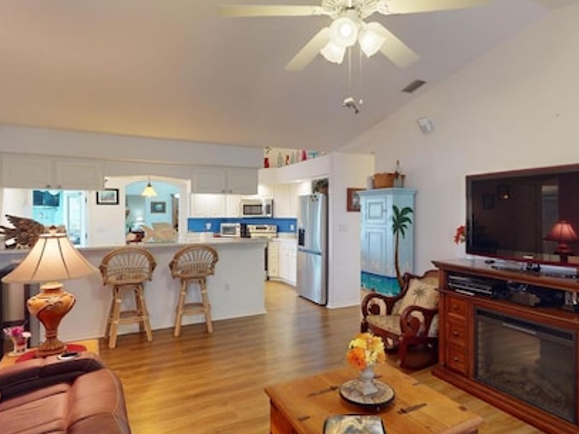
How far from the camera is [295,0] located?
105 inches

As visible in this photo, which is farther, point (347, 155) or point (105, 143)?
point (347, 155)

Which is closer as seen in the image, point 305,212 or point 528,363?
point 528,363

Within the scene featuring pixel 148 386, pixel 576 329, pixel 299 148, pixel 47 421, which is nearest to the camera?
pixel 47 421

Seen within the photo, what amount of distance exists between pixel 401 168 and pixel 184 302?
9.78ft

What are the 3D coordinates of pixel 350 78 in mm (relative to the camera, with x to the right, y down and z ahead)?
(590, -1371, 3803)

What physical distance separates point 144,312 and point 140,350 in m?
0.40

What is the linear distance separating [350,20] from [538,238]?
6.96 feet

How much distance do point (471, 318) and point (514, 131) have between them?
1.64 m

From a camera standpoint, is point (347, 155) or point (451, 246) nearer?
point (451, 246)

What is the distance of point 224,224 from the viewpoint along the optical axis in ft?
24.2

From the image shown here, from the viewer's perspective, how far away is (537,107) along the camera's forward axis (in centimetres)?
324

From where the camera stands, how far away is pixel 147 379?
3.13 m

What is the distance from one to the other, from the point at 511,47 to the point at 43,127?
15.5ft

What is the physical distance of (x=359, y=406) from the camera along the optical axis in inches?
76.4

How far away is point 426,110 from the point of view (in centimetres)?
419

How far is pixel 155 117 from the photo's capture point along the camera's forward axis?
159 inches

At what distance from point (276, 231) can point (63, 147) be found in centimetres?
446

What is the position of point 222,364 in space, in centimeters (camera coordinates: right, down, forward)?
(-62, 135, 346)

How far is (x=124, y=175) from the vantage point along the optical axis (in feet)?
15.3

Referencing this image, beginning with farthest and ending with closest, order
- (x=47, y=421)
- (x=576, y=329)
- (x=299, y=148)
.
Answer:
(x=299, y=148) → (x=576, y=329) → (x=47, y=421)

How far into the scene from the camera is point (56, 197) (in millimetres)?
6682

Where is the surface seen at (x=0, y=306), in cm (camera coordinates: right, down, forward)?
(-264, 81, 332)
